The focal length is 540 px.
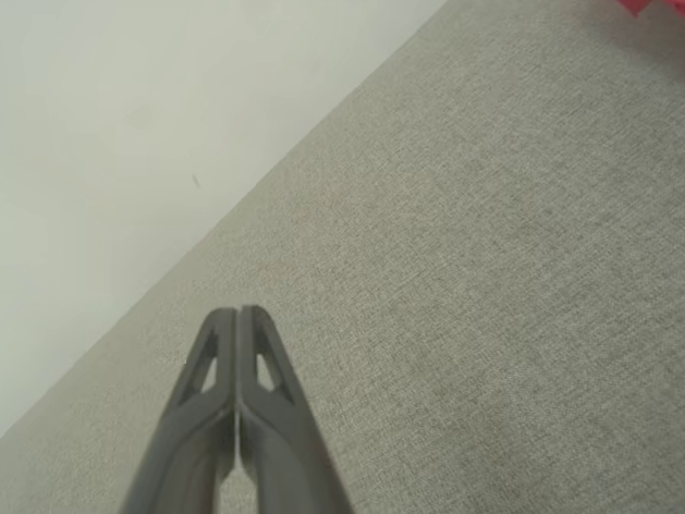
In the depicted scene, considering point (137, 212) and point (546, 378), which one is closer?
point (546, 378)

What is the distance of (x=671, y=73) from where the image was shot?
0.249 m

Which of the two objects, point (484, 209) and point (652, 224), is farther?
point (484, 209)

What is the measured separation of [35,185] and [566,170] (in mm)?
544

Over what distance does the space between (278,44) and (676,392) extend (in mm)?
508

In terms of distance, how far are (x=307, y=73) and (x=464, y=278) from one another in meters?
0.411

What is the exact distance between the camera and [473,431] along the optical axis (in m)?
0.198

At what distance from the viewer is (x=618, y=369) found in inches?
7.15

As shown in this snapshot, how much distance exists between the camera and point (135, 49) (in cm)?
54.1

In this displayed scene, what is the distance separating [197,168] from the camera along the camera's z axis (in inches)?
23.78

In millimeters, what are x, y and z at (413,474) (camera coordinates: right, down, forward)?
(27, 81, 200)

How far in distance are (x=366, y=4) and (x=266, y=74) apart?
120mm

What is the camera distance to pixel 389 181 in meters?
0.343

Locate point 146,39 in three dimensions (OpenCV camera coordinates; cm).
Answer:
(-19.8, -22.1, 54.0)

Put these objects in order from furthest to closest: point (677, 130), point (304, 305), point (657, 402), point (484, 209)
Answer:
point (304, 305) → point (484, 209) → point (677, 130) → point (657, 402)

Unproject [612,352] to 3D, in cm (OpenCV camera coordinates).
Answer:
(8.7, 3.1, 18.6)

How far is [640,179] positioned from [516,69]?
0.430ft

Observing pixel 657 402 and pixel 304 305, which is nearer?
pixel 657 402

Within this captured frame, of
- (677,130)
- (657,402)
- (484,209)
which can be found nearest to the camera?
(657,402)

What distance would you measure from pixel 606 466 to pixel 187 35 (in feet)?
1.747

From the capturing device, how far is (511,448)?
0.186 metres

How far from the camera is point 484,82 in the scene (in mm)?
340

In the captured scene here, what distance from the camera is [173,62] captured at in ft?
1.820
